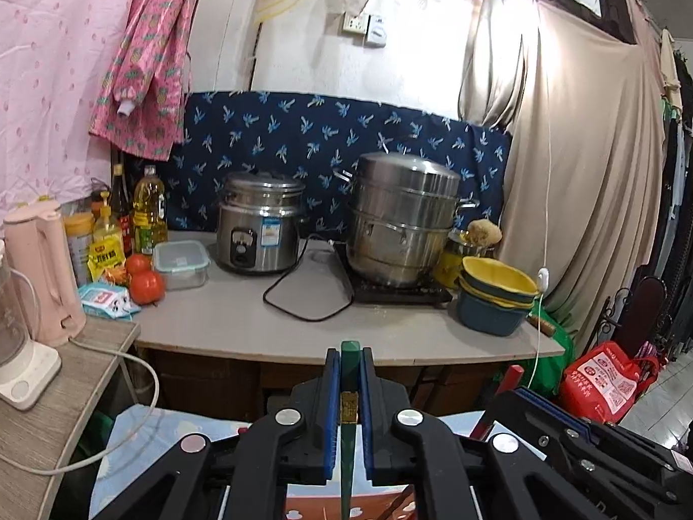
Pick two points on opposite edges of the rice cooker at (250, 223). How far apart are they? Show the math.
True size ~ 21.9 cm
Opposite edges: (218, 220), (299, 228)
Apparent size = sqrt((299 - 218)**2 + (228 - 220)**2) = 81 px
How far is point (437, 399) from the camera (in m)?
0.869
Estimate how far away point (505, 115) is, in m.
0.964
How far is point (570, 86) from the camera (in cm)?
75.0
